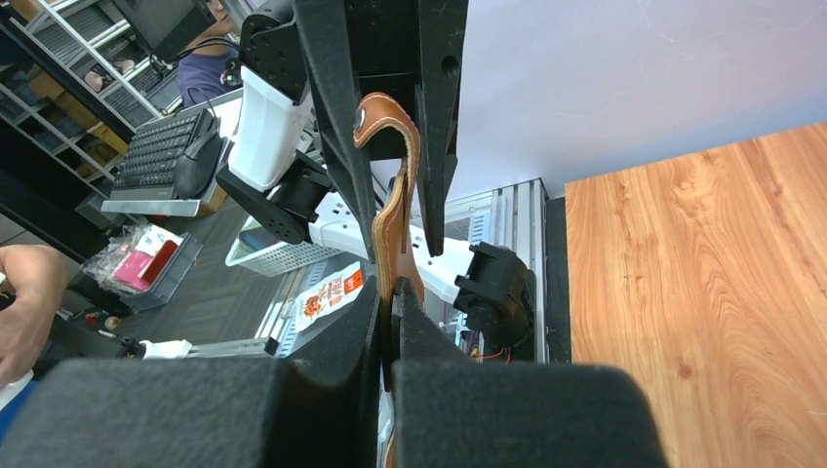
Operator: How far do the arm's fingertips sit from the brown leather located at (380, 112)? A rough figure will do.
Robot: Approximately 0.07 m.
